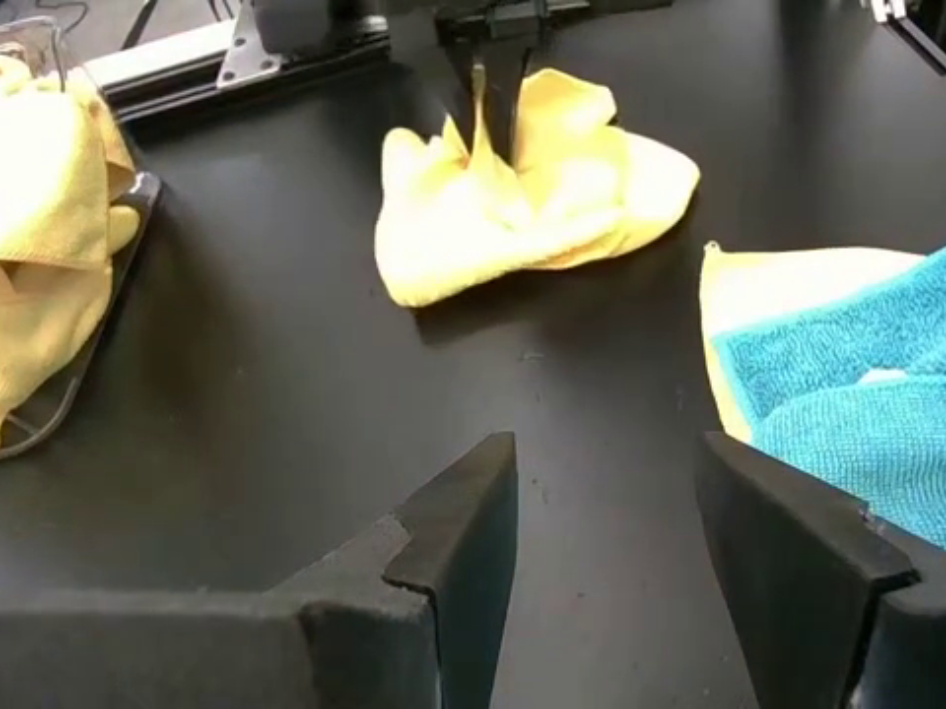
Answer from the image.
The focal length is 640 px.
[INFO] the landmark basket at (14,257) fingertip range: 0.316 meters
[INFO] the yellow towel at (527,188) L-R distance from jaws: Left 0.023 meters
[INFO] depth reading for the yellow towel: 0.317 meters
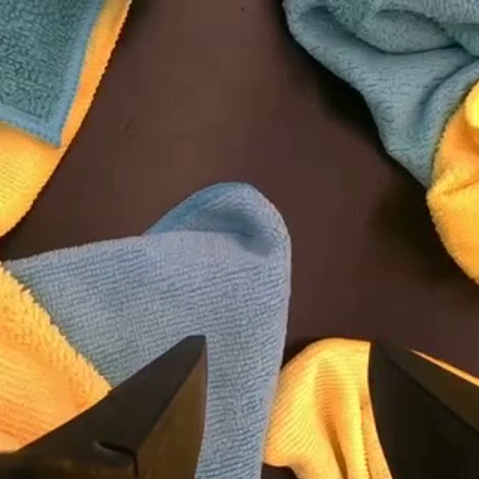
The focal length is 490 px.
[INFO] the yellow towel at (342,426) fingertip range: 0.098 meters
